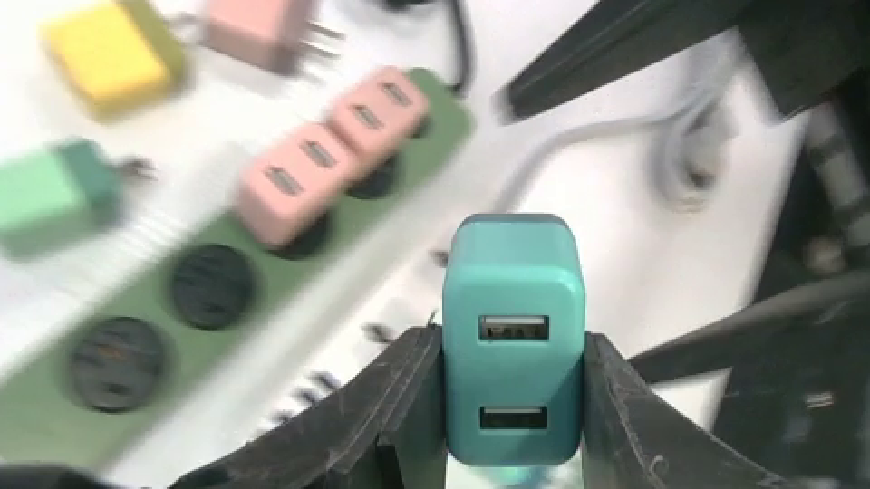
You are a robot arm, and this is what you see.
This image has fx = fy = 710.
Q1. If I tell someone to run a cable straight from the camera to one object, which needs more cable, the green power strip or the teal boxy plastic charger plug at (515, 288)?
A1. the green power strip

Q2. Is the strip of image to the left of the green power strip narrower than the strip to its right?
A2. yes

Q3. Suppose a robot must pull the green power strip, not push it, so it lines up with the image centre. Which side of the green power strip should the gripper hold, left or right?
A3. right

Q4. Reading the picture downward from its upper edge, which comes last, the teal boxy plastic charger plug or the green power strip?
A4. the green power strip

